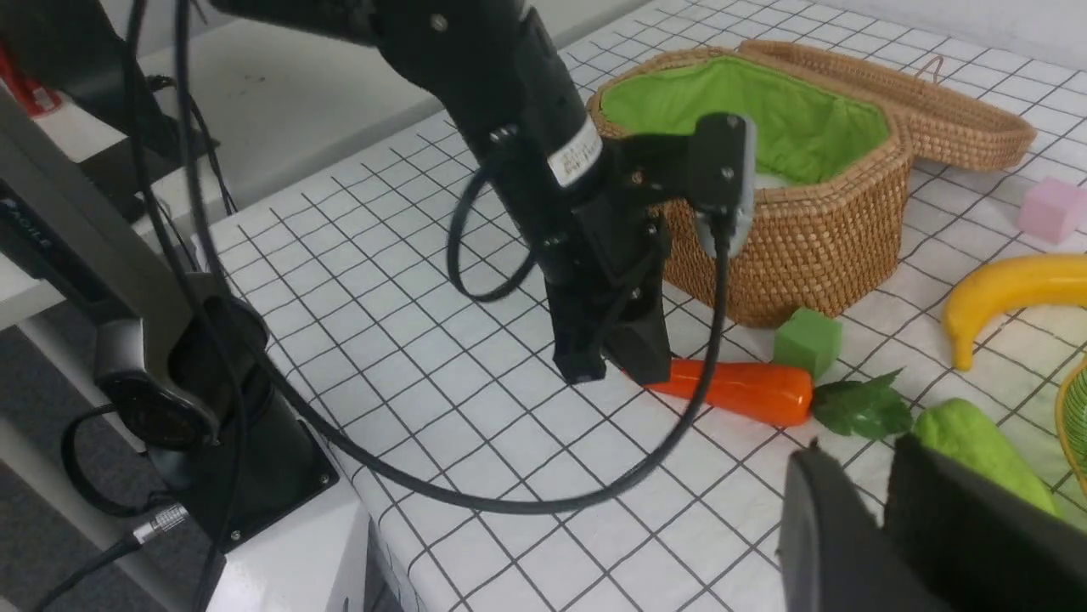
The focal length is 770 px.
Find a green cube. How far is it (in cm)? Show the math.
Position in the image: (809, 334)
Edge pixels: (777, 329), (838, 354)
Apparent size = sqrt((838 - 777)**2 + (354 - 329)**2) = 66 px
Real size ~ 4.8 cm
Distance from the camera = focal length * real size / apparent size = 770 * 4.8 / 66 = 56.0 cm
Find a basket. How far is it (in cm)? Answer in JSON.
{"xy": [968, 134], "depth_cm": 61.8}
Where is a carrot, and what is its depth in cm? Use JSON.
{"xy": [760, 389], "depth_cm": 53.5}
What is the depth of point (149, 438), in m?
0.48
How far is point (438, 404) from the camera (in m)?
0.63
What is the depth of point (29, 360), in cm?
215.7
